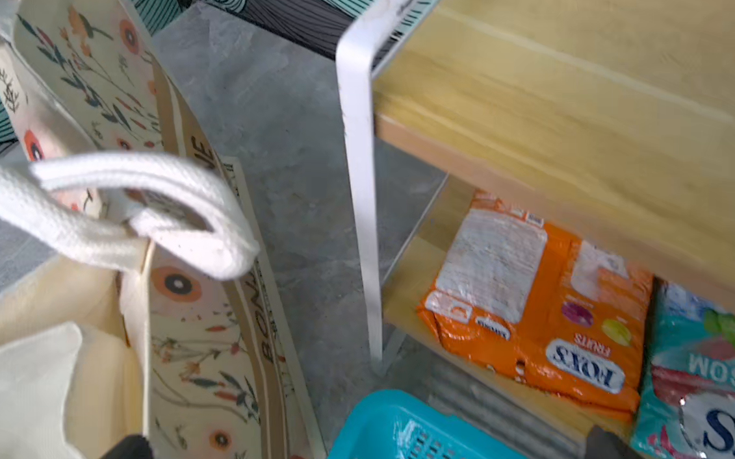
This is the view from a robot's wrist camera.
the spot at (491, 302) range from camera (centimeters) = 27
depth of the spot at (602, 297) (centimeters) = 27
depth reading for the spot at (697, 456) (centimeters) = 24
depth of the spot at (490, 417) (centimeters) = 41
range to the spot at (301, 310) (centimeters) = 47
